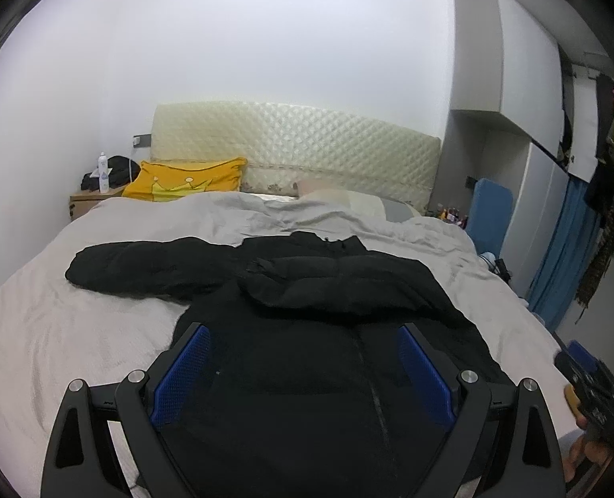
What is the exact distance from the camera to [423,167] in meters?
1.348

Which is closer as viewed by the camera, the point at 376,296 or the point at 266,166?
the point at 376,296

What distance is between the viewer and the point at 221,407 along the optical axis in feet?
0.763

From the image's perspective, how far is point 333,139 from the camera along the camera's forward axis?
4.153 feet

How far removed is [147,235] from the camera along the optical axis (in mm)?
630

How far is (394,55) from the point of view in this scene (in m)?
1.104

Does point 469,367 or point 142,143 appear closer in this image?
point 469,367

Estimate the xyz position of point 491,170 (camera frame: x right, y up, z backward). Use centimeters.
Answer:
(127.2, 54.9, -127.4)

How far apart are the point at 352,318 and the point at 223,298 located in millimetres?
233

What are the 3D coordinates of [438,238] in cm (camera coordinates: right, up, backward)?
(58.3, 5.1, -97.1)

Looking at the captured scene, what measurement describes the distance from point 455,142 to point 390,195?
2.064ft

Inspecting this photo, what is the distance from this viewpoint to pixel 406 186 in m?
1.392

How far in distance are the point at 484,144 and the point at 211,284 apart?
189.1cm

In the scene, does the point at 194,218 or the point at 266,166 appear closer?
the point at 194,218

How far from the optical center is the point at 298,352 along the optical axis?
1.103 feet

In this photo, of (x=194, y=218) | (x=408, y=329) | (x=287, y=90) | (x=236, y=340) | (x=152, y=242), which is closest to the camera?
(x=408, y=329)

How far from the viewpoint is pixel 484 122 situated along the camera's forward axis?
44.22 inches

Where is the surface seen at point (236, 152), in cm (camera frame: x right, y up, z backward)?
(-38.4, 53.5, -123.4)

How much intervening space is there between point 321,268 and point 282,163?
3.193 ft

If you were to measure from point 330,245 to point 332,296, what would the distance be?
28.6 centimetres

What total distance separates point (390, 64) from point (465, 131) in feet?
2.177

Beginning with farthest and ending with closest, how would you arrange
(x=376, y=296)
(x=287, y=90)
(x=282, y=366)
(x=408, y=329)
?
(x=287, y=90)
(x=376, y=296)
(x=282, y=366)
(x=408, y=329)

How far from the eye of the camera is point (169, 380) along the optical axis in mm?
68
